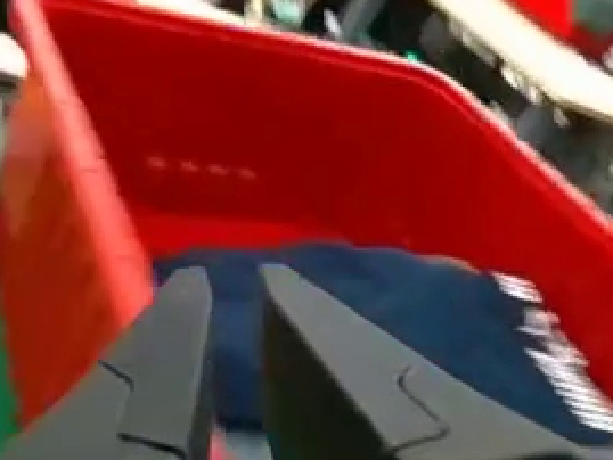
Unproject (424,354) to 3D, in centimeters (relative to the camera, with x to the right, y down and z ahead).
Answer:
(7.2, 7.9, 50.5)

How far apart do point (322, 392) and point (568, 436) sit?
44.7 centimetres

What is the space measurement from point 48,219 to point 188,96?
0.267 meters

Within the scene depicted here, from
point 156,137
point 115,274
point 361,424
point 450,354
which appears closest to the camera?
point 361,424

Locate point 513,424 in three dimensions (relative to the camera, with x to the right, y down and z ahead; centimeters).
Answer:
(1.7, 1.6, 6.7)

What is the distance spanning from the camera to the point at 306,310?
0.089 m

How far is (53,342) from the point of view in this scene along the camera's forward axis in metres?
0.407

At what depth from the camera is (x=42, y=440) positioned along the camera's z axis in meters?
0.058

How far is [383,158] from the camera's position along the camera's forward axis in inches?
30.97

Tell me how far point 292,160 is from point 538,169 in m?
0.225

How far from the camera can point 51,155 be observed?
0.423 metres

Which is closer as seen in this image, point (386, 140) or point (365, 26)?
point (386, 140)

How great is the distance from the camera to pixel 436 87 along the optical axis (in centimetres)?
74.9

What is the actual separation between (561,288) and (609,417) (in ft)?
0.393

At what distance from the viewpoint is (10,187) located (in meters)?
0.507

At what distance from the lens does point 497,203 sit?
681 millimetres

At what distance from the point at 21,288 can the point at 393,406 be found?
0.451 meters

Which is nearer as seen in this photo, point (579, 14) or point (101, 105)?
point (101, 105)

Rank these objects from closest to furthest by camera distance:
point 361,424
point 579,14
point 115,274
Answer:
1. point 361,424
2. point 115,274
3. point 579,14

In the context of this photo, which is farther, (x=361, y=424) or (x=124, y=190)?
(x=124, y=190)

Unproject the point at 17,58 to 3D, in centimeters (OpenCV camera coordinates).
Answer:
(-34.3, -20.6, 82.7)

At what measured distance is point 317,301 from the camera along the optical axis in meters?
0.092

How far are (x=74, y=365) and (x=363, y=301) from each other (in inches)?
8.51
